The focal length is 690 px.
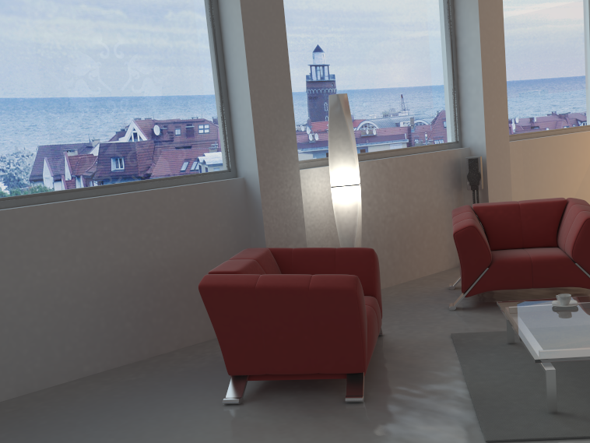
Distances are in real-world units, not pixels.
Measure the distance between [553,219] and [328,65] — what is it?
2.34 m

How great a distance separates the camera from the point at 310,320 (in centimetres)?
386

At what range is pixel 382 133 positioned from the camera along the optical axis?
257 inches

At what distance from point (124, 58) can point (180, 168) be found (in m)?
0.88

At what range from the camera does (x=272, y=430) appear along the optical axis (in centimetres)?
352

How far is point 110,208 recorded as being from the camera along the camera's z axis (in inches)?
189

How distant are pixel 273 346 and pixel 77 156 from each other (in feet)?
6.47

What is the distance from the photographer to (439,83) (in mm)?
6986

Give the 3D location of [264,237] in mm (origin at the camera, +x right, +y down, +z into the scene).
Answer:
(-238, 128, 5356)

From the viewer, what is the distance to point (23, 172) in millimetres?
4561

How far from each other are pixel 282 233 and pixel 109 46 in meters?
1.86

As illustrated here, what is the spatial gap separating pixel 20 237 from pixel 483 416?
119 inches

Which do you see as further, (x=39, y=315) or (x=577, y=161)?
(x=577, y=161)

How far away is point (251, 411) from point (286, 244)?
1890 mm

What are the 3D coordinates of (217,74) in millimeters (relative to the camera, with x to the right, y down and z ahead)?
(-598, -1137, 5404)

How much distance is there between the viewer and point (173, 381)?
443 centimetres

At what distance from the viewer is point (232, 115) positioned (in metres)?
5.45

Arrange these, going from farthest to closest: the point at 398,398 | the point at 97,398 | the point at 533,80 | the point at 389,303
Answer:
the point at 533,80 > the point at 389,303 > the point at 97,398 > the point at 398,398

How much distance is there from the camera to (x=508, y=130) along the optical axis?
23.6ft

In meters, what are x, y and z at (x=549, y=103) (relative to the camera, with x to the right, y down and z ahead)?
(3.02, -1.40, 8.19)

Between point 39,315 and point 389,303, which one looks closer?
point 39,315

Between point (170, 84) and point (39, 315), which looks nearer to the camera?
point (39, 315)

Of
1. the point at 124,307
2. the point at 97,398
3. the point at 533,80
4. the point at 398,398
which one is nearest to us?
the point at 398,398
